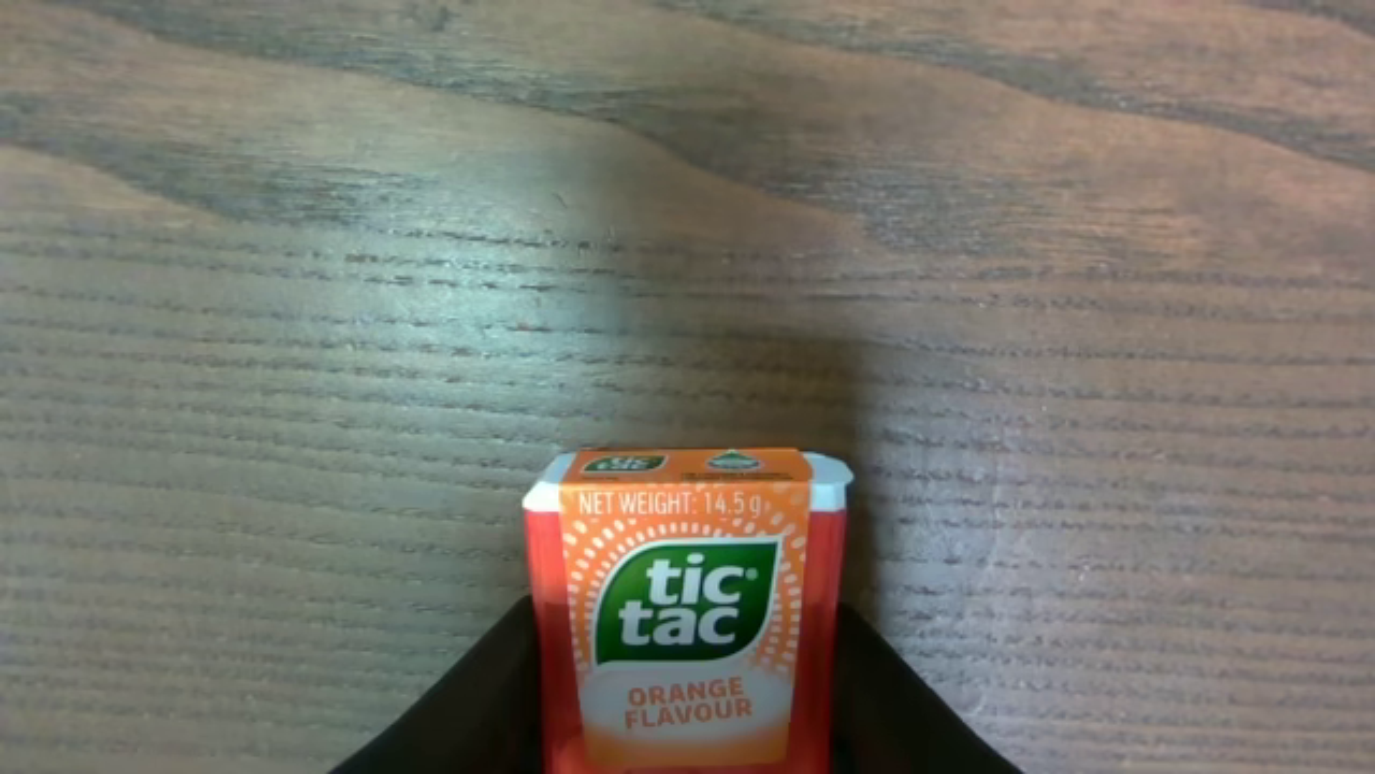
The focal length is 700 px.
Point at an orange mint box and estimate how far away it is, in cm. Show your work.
Location: (684, 538)
Endpoints: (538, 611), (834, 611)
Size in the image = 834 − 538 = 296 px
Physical size ≈ 3.4 cm
Depth = focal length × physical size / size in the image = 700 × 3.4 / 296 = 8.0 cm
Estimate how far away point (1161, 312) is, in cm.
9.3
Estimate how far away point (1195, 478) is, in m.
0.10
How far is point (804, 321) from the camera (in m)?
0.09
